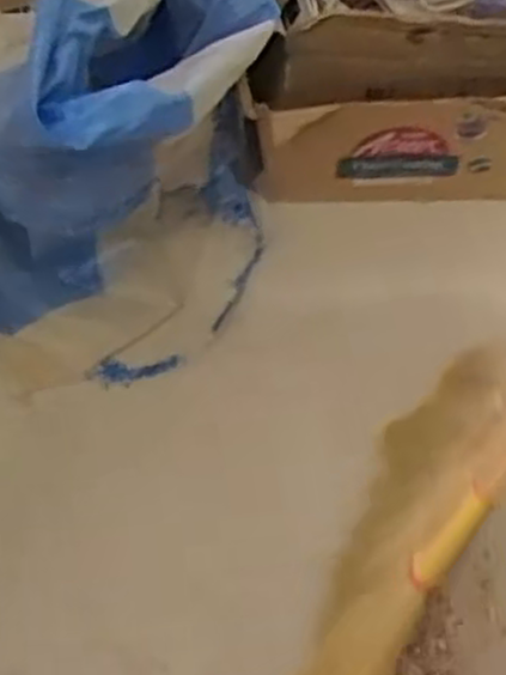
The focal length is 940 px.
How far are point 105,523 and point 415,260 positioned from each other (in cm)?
49.4

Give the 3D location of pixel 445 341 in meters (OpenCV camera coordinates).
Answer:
(0.241, 0.005, 1.171)

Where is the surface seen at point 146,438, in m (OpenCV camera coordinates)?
(-0.119, 0.113, 1.077)

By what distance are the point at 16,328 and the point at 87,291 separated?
0.10m

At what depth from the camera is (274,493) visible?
109.6 centimetres

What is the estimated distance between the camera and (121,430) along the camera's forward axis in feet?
3.52

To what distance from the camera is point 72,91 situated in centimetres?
86.6

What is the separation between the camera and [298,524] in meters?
1.09

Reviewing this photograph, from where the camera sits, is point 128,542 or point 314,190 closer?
point 128,542

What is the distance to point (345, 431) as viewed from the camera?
3.679 feet

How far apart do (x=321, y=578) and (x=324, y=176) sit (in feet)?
1.58

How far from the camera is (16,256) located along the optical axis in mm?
1151

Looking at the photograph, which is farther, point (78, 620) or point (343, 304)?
point (343, 304)

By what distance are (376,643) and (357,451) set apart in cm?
39.2

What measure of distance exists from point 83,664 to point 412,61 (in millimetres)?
752

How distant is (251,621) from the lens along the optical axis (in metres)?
1.07

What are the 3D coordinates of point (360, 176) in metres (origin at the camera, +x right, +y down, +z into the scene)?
(0.135, -0.201, 1.167)

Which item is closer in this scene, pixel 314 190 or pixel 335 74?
pixel 335 74

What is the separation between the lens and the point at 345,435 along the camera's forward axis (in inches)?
44.10

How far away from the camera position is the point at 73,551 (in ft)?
3.45

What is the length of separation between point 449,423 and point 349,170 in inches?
15.57
